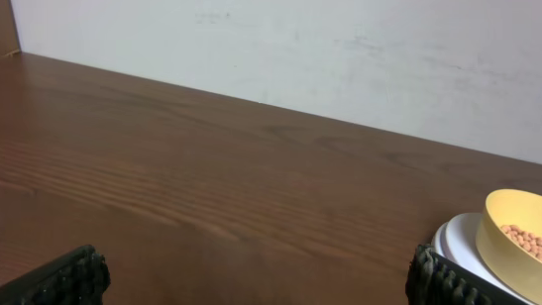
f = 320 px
Question: Is pixel (159, 89) less than 100 cm out from the lens?
Answer: Yes

Question: Check whether the distance from the camera to the bowl near (514, 266) exceeds 10 cm.
Answer: Yes

Question: In the actual world, the bowl near (514, 266) is how far from pixel (58, 134)? I need it in centimetres. A rough figure will do.
Answer: 51

Question: For this image, determine the depth of pixel (53, 178). I need it in centimetres. A rough figure will do.
Answer: 34

